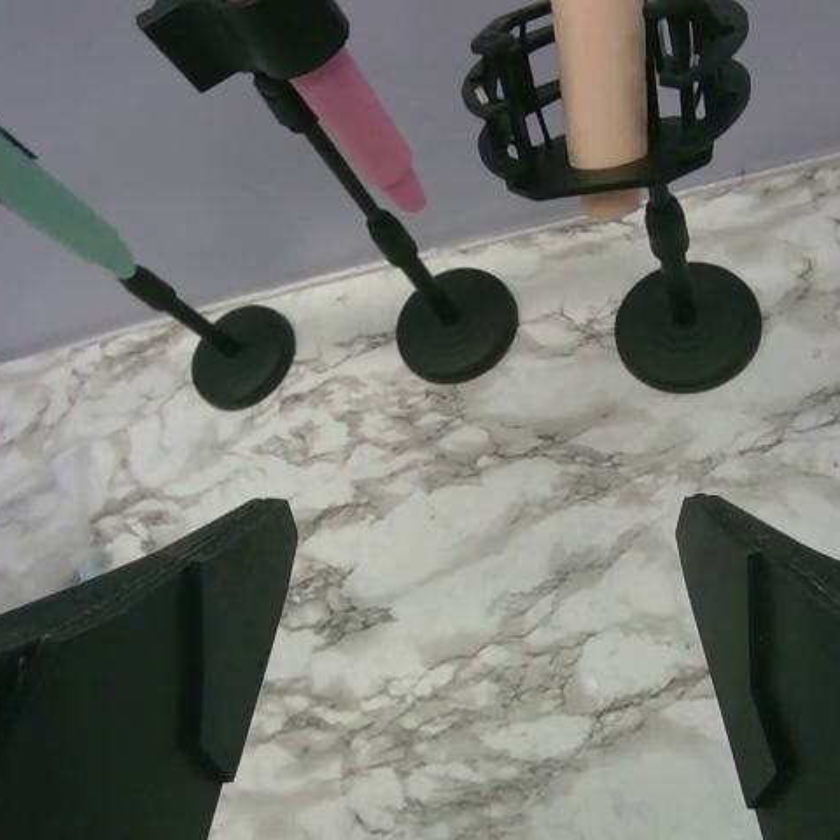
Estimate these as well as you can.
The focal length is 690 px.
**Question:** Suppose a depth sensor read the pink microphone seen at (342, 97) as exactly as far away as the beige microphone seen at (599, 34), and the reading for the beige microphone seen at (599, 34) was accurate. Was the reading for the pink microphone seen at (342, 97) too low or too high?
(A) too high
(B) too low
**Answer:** (B)

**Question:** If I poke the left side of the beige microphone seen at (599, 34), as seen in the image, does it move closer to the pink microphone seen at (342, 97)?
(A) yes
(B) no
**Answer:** (B)

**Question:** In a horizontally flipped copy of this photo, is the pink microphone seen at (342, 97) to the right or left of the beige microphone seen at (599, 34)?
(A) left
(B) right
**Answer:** (B)

